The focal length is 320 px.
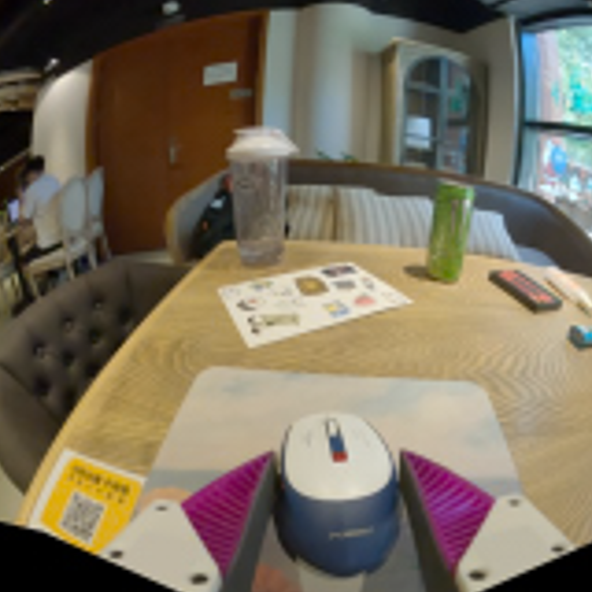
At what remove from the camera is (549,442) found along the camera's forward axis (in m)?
0.182

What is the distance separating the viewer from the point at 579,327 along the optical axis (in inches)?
11.71

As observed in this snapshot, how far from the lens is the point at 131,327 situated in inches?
27.48

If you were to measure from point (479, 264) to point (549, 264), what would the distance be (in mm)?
953

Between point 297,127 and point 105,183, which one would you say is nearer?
point 297,127

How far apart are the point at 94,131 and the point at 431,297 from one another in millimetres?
3632

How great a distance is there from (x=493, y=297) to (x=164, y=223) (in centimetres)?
316.8

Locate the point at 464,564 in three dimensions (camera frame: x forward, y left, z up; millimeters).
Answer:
(53, -42, -69)

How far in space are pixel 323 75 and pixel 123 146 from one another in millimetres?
2026

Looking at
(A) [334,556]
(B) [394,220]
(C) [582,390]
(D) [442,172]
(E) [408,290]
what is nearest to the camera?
(A) [334,556]

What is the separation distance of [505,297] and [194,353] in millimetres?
429

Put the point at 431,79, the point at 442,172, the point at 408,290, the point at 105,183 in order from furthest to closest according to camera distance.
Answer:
1. the point at 105,183
2. the point at 431,79
3. the point at 442,172
4. the point at 408,290

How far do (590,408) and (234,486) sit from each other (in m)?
0.328

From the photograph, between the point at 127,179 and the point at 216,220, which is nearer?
the point at 216,220

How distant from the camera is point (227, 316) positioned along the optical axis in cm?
37.9

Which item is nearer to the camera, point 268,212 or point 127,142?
point 268,212

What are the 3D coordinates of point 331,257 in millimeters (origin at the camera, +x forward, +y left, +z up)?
(548, -59, 67)

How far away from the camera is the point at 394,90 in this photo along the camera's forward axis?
208.1cm

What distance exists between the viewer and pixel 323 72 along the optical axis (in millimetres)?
2310

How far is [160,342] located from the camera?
0.335 metres

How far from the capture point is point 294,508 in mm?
118

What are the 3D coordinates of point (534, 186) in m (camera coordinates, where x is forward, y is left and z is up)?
(1.801, -1.709, 0.876)

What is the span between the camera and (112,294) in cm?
66.7
